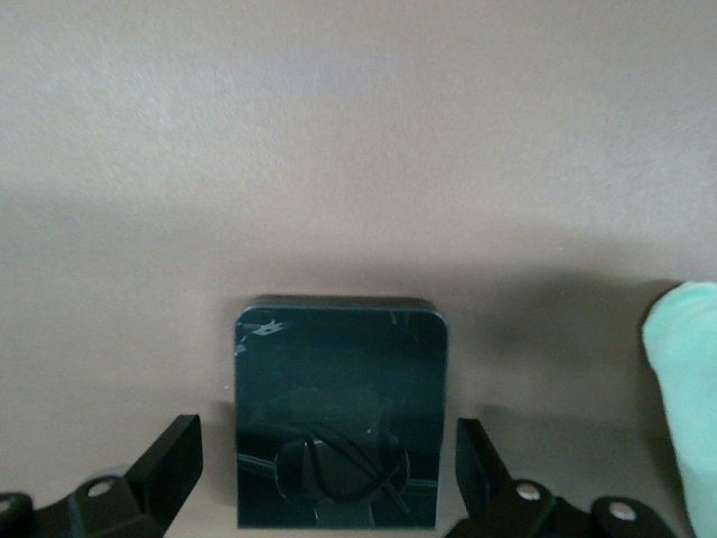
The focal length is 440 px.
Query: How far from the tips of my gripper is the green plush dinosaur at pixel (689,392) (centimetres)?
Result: 12 cm from the fingertips.
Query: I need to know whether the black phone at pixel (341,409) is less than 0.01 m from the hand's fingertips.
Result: no
